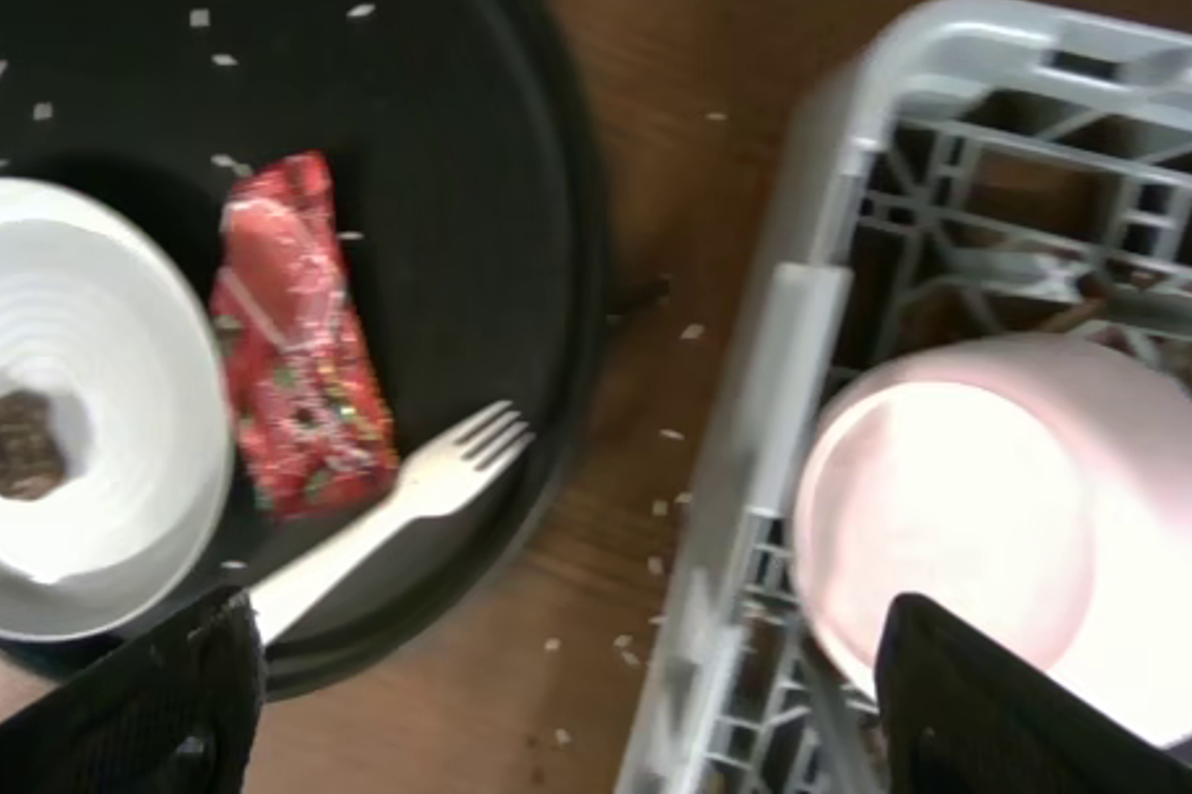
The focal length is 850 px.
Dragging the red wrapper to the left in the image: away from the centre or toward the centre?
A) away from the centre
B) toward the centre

A

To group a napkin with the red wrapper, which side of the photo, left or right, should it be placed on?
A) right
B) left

B

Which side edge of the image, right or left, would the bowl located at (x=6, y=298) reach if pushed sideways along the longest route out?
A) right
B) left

A

